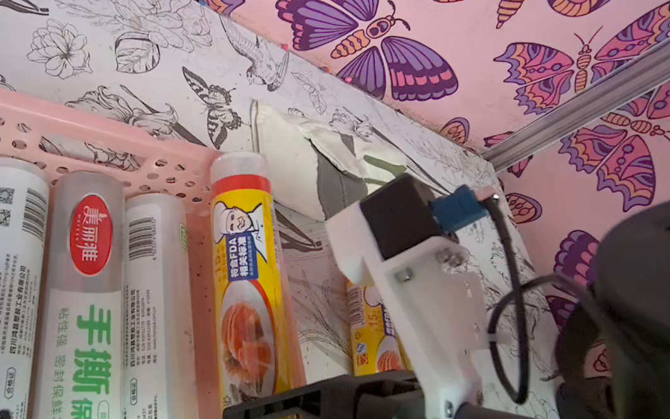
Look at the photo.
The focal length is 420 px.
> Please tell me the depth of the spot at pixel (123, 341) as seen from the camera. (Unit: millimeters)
235mm
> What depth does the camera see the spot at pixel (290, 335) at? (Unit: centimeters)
23.8cm
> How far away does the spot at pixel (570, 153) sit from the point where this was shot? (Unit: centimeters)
85.4cm
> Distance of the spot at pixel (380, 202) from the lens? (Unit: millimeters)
174mm
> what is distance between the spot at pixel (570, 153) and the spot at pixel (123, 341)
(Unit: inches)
32.0in
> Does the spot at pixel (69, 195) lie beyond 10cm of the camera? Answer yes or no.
yes
